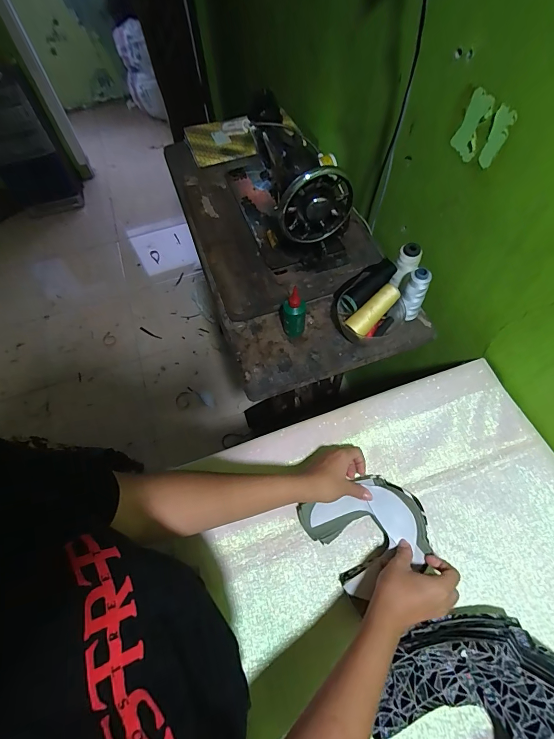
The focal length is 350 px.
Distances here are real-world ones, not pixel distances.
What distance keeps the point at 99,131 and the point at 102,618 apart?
9.248ft

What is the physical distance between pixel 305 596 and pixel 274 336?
43.3 centimetres

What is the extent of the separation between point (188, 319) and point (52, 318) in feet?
1.998

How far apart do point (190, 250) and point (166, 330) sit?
1.754 ft

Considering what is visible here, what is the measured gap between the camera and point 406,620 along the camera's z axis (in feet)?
1.247

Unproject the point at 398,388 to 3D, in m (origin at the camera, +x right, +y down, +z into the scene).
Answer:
(0.215, 0.034, 0.621)

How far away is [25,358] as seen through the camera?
1.529 meters

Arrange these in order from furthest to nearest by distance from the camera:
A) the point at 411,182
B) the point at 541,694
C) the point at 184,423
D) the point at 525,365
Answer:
the point at 184,423
the point at 411,182
the point at 525,365
the point at 541,694

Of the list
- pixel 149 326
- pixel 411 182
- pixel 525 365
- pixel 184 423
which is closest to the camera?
pixel 525 365

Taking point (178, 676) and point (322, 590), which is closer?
point (178, 676)

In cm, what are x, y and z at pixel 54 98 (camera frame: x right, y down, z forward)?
(-118.9, -144.6, 187.9)

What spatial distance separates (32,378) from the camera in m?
1.491

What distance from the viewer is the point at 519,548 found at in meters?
0.492

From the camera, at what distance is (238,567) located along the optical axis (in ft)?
1.642

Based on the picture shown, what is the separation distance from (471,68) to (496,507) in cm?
62.2

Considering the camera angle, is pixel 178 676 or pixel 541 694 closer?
pixel 178 676

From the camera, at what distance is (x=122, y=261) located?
1876 mm

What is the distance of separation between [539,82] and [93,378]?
5.122ft

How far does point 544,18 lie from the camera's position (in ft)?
1.289

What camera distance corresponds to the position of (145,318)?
163.1cm

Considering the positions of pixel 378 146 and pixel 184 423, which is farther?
pixel 184 423

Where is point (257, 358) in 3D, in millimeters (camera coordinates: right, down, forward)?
(-37, -21, 681)

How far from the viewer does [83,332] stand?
5.263ft
